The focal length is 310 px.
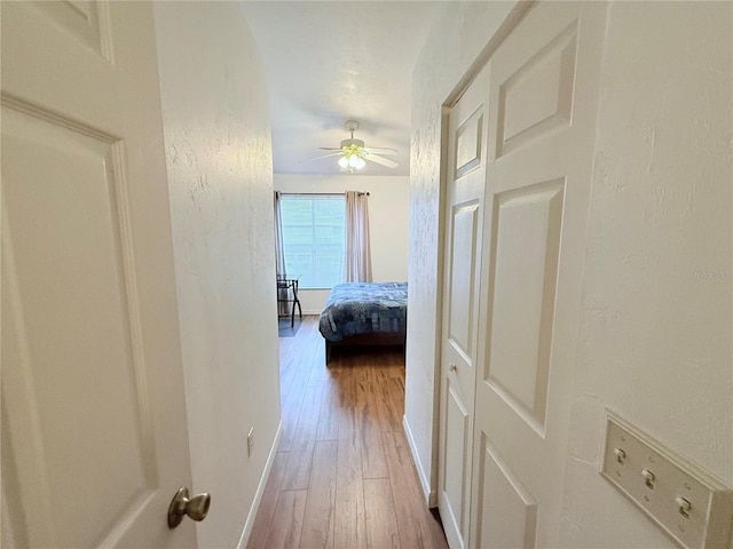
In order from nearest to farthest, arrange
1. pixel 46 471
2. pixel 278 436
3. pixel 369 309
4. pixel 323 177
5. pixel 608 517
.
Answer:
pixel 46 471
pixel 608 517
pixel 278 436
pixel 369 309
pixel 323 177

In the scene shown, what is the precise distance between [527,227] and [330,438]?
204 centimetres

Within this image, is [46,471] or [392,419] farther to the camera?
[392,419]

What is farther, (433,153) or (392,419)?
(392,419)

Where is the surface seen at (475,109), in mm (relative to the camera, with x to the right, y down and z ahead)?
(399, -603, 1141)

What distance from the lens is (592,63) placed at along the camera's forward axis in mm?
596

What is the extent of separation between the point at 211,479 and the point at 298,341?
3217 mm

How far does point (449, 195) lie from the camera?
146 cm

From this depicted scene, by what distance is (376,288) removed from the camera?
14.5 ft

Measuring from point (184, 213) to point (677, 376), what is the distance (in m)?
1.17

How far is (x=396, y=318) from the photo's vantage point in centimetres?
347

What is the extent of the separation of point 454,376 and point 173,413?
43.1 inches

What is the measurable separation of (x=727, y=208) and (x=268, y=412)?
2087 mm

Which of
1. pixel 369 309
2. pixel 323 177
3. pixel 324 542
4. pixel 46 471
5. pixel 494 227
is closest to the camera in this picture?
pixel 46 471

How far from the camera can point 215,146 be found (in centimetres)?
119

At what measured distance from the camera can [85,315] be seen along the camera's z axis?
42 cm

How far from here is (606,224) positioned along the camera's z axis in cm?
57

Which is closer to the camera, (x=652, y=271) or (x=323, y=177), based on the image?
(x=652, y=271)

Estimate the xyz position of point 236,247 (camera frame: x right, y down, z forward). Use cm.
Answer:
(-59, -12, 141)

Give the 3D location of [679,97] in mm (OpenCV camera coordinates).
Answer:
(439, -248, 439)

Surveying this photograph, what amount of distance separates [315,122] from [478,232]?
2538mm

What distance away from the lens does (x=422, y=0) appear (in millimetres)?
1420

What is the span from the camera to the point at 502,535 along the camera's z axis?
954 millimetres
